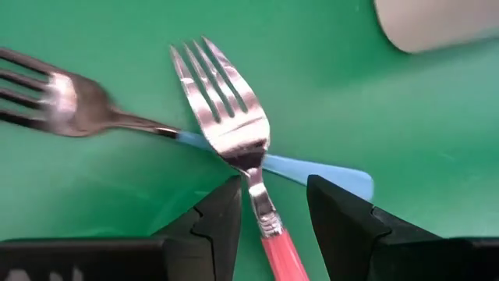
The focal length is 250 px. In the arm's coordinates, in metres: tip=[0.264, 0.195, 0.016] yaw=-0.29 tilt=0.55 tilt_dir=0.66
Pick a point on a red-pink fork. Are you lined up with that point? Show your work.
Red-pink fork: at (249, 148)
Spot straight below the gripper: (267, 185)
Offset right in the picture: about -0.009 m
Offset up in the picture: about 0.016 m
Picture right, in the arm's axes = (cos(yaw), sin(yaw)) = (cos(-0.29), sin(-0.29)) = (0.958, -0.286)
Picture up, in the arm's axes = (-sin(yaw), cos(yaw)) = (0.286, 0.958)
Move = offset right * picture right + offset up * picture up = -0.009 * (0.958, -0.286) + 0.016 * (0.286, 0.958) = (-0.004, 0.018) m
New position = tip + move = (0.264, 0.195) + (-0.004, 0.018) = (0.260, 0.213) m
Length of the move = sqrt((-0.004)^2 + 0.018^2) = 0.018 m
Lined up (within 0.02 m)? 0.018 < 0.02, so yes
